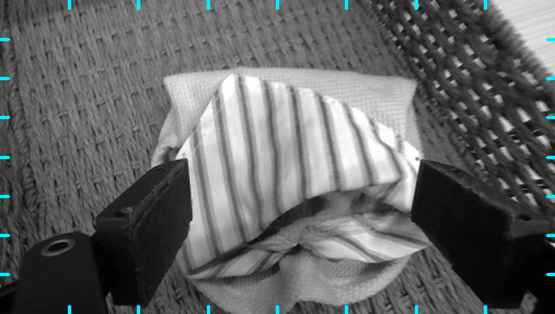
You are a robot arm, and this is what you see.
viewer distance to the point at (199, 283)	14.0 centimeters
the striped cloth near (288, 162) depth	12.9 centimeters
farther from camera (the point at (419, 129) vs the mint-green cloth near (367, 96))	The point at (419, 129)
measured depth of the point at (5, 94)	17.5 centimeters
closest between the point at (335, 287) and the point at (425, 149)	The point at (335, 287)
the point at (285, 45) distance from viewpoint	20.3 centimeters
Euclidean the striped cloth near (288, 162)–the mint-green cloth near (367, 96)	6.1 centimeters
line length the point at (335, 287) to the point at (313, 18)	18.3 centimeters
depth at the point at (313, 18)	21.2 centimeters
